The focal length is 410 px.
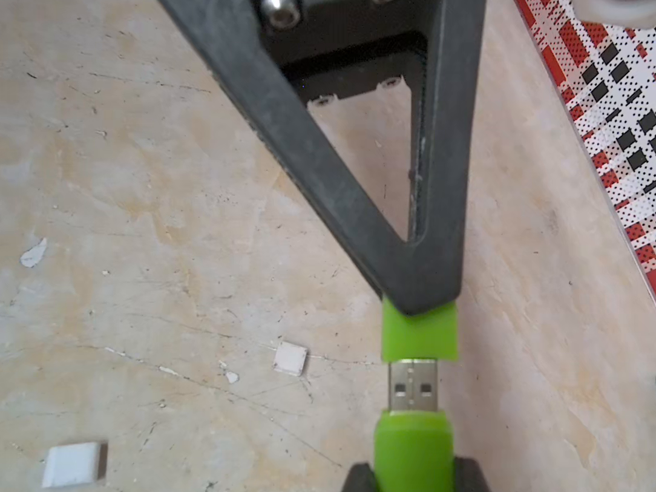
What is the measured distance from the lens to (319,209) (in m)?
0.09

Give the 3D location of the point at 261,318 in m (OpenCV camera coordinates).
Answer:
(-0.039, 0.044, 0.273)

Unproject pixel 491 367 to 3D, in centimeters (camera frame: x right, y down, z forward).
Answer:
(13.2, 9.2, 30.6)

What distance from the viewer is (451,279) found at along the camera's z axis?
0.09m

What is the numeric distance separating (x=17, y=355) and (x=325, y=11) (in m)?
0.23

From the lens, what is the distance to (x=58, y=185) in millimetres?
276

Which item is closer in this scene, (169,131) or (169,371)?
(169,371)

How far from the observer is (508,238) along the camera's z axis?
37.7 centimetres

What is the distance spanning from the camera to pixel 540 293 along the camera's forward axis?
35.9 cm

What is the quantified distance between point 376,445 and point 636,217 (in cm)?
56.5

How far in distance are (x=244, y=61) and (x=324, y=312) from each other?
0.717 feet

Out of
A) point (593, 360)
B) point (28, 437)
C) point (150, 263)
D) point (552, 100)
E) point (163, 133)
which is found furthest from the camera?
point (552, 100)

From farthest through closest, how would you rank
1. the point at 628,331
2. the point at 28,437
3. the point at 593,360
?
the point at 628,331 > the point at 593,360 > the point at 28,437

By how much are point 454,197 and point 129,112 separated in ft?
0.93

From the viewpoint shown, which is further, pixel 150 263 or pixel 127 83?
pixel 127 83

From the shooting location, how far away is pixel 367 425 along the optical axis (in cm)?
26.0

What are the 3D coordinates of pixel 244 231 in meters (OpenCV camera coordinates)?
(-0.053, -0.009, 0.297)

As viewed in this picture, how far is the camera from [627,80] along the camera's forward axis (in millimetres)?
484

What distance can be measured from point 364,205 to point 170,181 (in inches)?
9.40

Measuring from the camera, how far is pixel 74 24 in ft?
1.08

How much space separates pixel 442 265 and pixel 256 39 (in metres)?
0.06

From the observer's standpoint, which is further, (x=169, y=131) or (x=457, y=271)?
(x=169, y=131)

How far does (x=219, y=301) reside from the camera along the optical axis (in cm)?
27.0
